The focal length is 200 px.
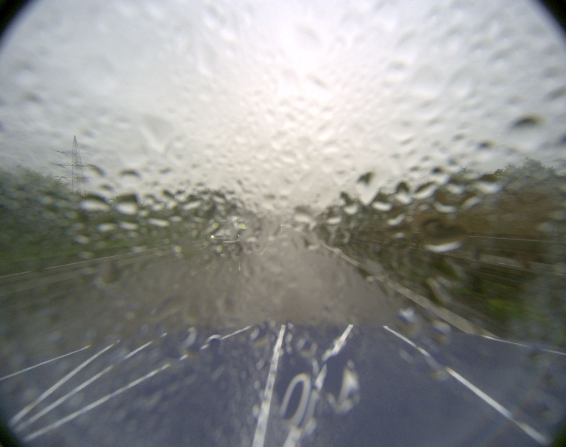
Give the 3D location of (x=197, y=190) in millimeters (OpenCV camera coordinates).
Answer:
(-24212, -9718, 55420)

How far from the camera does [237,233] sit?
1192 centimetres

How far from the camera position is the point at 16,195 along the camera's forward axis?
1364 centimetres

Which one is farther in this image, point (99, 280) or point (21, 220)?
point (21, 220)

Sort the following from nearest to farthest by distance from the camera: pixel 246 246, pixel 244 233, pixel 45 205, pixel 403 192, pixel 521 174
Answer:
pixel 244 233, pixel 246 246, pixel 45 205, pixel 521 174, pixel 403 192

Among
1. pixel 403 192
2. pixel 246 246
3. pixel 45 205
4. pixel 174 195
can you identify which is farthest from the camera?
pixel 403 192

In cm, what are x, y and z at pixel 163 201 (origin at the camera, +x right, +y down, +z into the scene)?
(-2402, -476, 3958)

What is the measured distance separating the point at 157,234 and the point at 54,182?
11.0m

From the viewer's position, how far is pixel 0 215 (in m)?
13.2

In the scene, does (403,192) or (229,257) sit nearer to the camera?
(229,257)

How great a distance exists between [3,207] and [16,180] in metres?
2.01

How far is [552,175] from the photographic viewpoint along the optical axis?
24.5m

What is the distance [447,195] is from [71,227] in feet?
187

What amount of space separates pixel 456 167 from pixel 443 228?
44164mm

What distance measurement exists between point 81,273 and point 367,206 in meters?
79.2

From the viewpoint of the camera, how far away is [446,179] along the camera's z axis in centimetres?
3867

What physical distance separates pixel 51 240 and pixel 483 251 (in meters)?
22.8

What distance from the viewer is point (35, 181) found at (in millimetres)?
14309

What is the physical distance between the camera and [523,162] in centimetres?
2858

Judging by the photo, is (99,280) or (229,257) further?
(229,257)

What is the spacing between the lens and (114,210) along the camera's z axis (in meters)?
23.8

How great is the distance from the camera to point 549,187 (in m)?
23.4

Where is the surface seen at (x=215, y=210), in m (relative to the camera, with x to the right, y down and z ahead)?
(-19.19, -4.36, 55.52)
